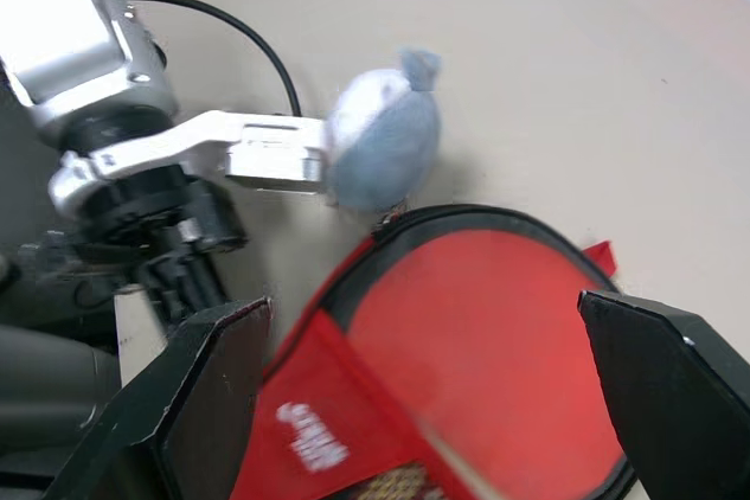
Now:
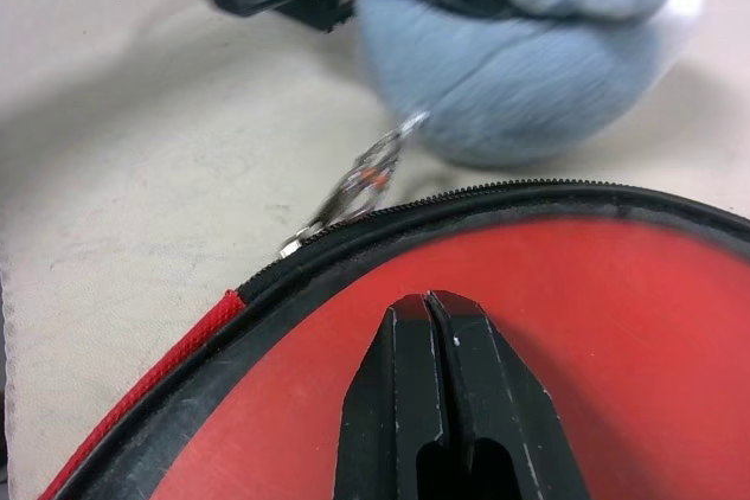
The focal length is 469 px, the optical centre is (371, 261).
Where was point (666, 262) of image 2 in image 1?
[413, 291]
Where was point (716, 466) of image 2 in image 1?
[393, 366]
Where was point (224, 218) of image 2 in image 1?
hidden
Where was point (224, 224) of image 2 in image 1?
hidden
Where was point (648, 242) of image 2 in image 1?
[410, 281]
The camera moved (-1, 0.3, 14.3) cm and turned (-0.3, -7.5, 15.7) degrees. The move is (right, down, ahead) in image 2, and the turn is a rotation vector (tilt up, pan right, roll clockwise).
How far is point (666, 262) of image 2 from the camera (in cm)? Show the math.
Same point in image 1: (413, 291)
Lens distortion: small
With the camera's turn undone = (413, 291) rotated by (0.3, 7.5, -15.7) degrees = (482, 268)
Disparity in x = 482 - 666 = -184 px
Pixels from centre = 482 - 371 = 111 px
Depth = (focal length * move right - pixels from centre * move ahead) / disparity = (469 * (-1) - 111 * 14.3) / (-184) = (-469 - 1587.3) / (-184) = -2056.3 / (-184) = 11.2 cm
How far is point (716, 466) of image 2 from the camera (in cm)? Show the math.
Same point in image 1: (393, 366)
Lens distortion: small
With the camera's turn undone = (393, 366) rotated by (0.3, 7.5, -15.7) degrees = (482, 347)
Disparity in x = 482 - 716 = -234 px
Pixels from centre = 482 - 371 = 111 px
Depth = (focal length * move right - pixels from centre * move ahead) / disparity = (469 * (-1) - 111 * 14.3) / (-234) = (-469 - 1587.3) / (-234) = -2056.3 / (-234) = 8.8 cm
